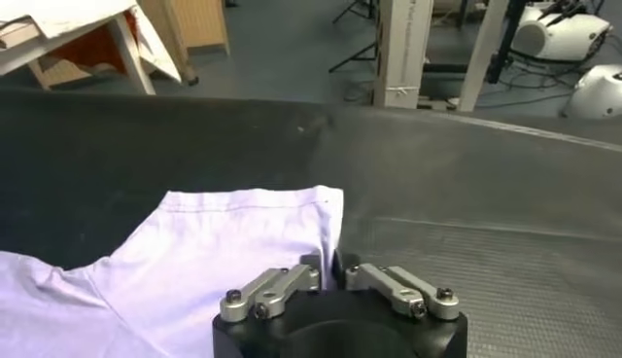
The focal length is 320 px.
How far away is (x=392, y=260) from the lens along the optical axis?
0.703 feet

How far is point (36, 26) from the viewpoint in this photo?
2.250 feet

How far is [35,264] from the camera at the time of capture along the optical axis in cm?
24.3

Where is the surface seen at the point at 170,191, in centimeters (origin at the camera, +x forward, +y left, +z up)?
(26.8, 12.0, -0.6)

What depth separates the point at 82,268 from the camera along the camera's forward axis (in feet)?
0.80

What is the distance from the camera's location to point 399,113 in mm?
322

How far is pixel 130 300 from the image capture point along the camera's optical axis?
236 millimetres

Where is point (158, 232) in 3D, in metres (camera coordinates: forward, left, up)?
(0.259, 0.126, -0.039)

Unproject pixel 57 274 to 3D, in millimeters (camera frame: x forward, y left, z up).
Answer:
(245, 198, -70)

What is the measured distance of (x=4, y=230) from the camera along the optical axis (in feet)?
0.82

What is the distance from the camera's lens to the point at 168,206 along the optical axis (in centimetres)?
26.8

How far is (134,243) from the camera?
0.833 feet
